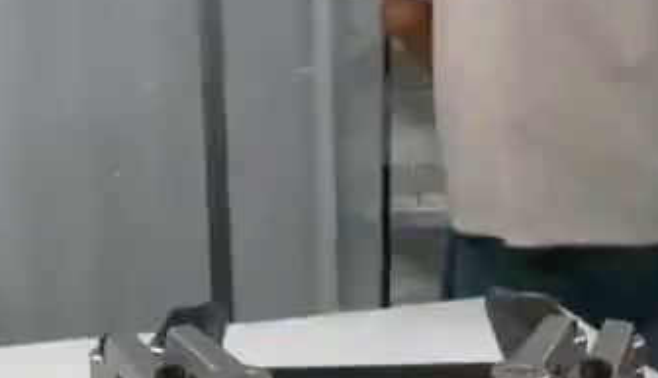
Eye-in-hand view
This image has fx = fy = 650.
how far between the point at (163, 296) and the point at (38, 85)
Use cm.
Approximately 69 centimeters.
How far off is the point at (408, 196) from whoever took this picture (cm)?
Approximately 139 centimeters.
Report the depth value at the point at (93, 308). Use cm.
Approximately 189 centimeters.
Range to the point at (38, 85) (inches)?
Approximately 69 inches.
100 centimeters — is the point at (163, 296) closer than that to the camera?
Nope.
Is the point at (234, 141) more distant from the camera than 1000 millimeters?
Yep.
